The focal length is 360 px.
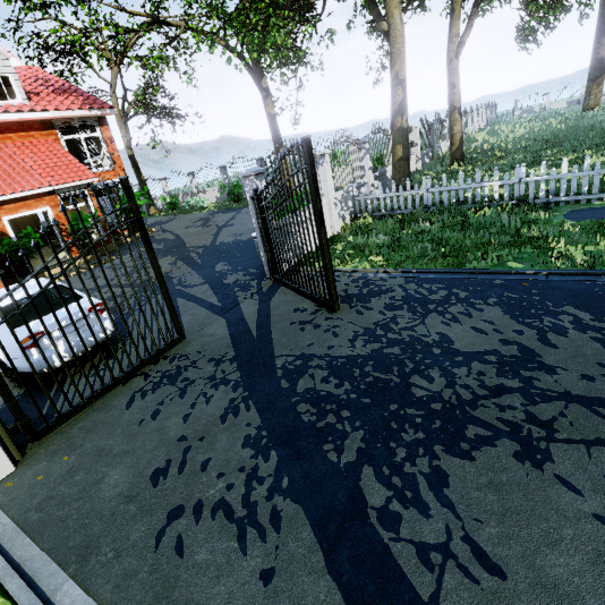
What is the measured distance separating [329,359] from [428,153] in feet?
61.0

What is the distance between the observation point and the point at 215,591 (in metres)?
2.75

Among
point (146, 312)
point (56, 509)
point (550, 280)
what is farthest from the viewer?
point (146, 312)

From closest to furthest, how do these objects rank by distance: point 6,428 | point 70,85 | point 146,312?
point 6,428 < point 146,312 < point 70,85

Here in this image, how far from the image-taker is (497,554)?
262 cm

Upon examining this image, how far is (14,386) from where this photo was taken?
631 cm

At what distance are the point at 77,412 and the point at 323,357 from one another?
363 cm

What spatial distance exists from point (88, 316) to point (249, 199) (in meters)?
4.09

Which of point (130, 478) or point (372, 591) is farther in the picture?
point (130, 478)

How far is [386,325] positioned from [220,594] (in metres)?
4.03

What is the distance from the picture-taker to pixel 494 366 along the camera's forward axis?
174 inches

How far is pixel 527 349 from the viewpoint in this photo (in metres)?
4.58

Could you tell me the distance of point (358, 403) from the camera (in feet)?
14.0

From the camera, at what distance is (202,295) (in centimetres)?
879

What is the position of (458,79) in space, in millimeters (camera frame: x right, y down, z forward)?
(6696, -9599, 15458)

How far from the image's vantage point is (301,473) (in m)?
3.55

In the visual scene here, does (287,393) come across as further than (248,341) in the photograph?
No

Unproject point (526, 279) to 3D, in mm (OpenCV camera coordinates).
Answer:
(3882, -413, 6364)

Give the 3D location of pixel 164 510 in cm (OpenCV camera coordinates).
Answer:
(-130, 196, 346)

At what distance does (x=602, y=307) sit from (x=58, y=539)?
6.99 metres

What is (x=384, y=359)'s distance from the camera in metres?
4.95

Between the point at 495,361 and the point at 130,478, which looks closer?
the point at 130,478

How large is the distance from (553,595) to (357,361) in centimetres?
297
